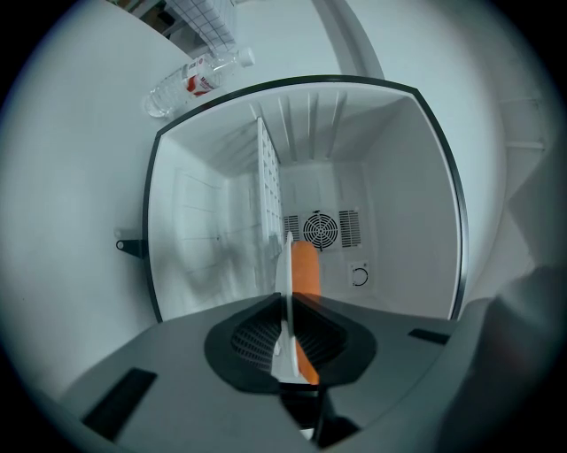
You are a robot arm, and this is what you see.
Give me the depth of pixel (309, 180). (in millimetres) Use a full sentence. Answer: In camera coordinates, pixel (309, 180) has a depth of 318 millimetres.
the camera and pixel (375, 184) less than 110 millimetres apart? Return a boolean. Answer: false
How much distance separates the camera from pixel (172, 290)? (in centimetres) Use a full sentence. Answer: The distance from the camera to pixel (172, 290) is 16.3 centimetres.
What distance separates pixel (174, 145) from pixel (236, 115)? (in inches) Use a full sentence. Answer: The direct distance between pixel (174, 145) and pixel (236, 115) works out to 5.1 inches.
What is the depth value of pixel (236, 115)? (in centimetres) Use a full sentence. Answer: Along the camera's viewing axis, pixel (236, 115) is 15.5 centimetres out.
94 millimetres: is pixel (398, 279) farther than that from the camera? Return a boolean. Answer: true
